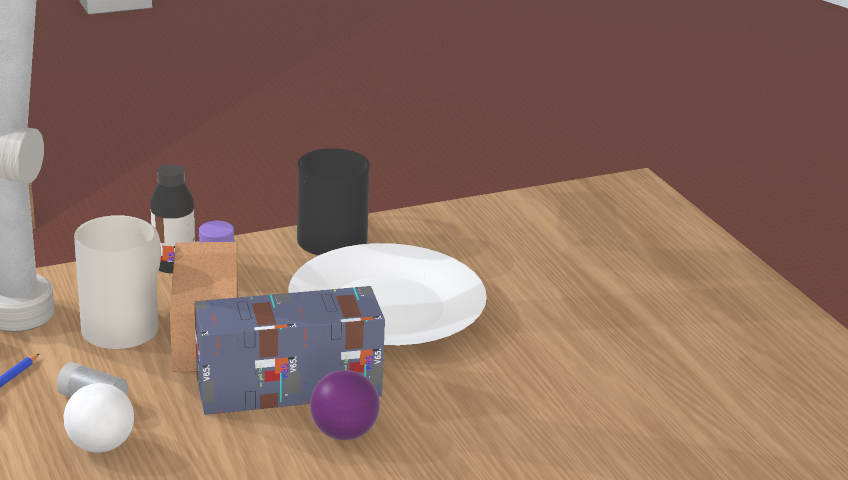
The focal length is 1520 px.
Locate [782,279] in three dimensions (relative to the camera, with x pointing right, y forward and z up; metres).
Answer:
(0.416, 1.768, -0.046)

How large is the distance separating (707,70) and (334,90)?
106.1cm

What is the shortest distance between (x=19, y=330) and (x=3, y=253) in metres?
0.09

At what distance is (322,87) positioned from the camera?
4.03 metres

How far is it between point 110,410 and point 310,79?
9.021 feet

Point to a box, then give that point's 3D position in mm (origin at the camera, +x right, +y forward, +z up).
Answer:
(284, 346), at (-134, 1467, -103)

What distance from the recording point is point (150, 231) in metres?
1.57

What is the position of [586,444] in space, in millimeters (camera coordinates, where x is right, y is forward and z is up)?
(157, 1469, -197)

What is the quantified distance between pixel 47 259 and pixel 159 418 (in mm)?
1789

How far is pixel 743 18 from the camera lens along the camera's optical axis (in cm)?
464.4

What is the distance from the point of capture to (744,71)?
14.002 ft

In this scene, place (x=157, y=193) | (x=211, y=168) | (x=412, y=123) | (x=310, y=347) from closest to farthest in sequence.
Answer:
(x=310, y=347) → (x=157, y=193) → (x=211, y=168) → (x=412, y=123)

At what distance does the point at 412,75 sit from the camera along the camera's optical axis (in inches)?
162.75

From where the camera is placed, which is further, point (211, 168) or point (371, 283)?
point (211, 168)

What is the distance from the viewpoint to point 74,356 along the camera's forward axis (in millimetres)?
1562

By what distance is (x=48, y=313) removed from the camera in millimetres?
1610

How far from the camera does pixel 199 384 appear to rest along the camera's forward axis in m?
1.51

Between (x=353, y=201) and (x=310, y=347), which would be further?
(x=353, y=201)
